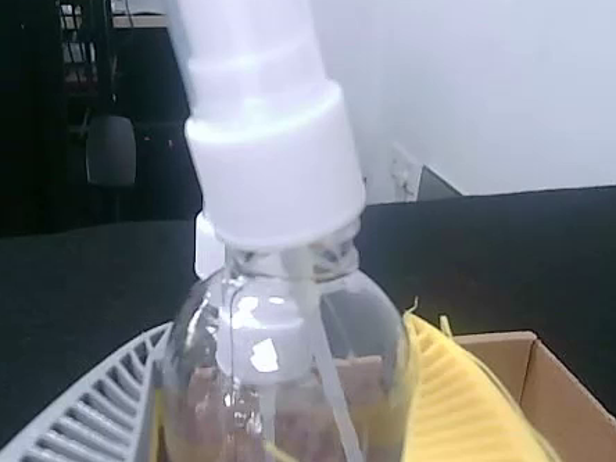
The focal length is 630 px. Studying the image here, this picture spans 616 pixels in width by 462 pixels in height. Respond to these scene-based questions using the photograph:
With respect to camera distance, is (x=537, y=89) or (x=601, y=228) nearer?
(x=601, y=228)

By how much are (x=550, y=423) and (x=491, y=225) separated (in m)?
0.212

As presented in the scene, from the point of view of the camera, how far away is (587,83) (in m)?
1.015

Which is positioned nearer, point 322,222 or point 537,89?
point 322,222

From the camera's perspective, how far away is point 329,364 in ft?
0.314

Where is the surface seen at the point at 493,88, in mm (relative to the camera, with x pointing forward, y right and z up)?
(1268, 366, 283)

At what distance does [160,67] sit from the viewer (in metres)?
1.665

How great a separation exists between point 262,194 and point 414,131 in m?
1.600

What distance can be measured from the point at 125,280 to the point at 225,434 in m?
0.274

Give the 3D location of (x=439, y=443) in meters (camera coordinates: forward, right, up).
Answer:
(0.094, 0.019, -0.031)

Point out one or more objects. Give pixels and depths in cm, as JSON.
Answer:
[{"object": "capped bottle", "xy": [275, 396], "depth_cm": 9.5}]

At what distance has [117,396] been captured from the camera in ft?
0.330

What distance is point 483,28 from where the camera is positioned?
1285 millimetres

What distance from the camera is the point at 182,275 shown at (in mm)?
366

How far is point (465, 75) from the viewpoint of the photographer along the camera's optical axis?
53.89 inches

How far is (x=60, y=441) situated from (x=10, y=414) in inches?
7.95

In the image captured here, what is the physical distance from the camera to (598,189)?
20.48 inches

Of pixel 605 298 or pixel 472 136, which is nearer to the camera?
pixel 605 298
